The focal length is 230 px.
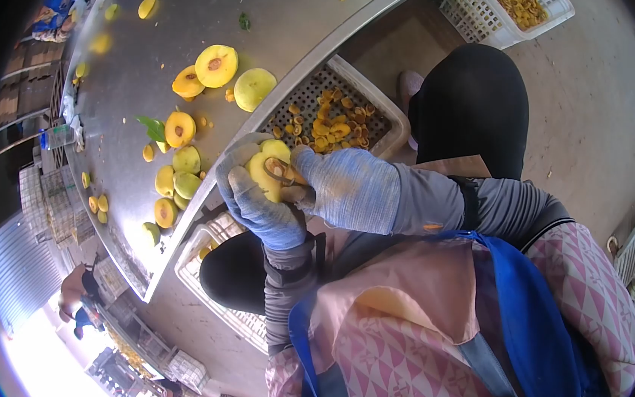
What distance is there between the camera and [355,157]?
0.739 ft

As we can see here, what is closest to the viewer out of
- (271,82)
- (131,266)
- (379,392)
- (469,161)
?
(379,392)

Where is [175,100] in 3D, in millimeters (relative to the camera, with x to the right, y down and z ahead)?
(-290, -200, 374)

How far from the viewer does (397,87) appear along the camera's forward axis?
1.990 ft

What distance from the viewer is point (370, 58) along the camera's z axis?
61.0cm

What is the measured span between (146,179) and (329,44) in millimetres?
525

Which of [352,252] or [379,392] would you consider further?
[352,252]

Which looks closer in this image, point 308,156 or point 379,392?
point 379,392

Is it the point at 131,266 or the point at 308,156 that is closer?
the point at 308,156

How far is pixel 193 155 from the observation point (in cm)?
38.7

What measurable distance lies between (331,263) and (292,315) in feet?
0.554

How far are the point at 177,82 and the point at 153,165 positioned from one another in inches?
9.09

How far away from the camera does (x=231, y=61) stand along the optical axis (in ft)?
0.955

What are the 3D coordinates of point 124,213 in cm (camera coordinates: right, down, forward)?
(-62.9, 4.4, 55.3)

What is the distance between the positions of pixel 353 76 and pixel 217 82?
0.246m

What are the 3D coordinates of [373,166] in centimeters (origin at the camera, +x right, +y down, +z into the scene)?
(5.5, -3.2, 22.4)

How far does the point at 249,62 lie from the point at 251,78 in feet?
0.202

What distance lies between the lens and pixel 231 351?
140.7cm

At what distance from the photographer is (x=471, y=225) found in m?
0.203

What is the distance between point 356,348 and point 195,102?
45.8cm

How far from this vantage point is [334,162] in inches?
8.28

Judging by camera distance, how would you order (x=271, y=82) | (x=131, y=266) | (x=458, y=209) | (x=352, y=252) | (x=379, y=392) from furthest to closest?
(x=131, y=266)
(x=352, y=252)
(x=271, y=82)
(x=458, y=209)
(x=379, y=392)

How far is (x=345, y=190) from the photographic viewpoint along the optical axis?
20.4 cm
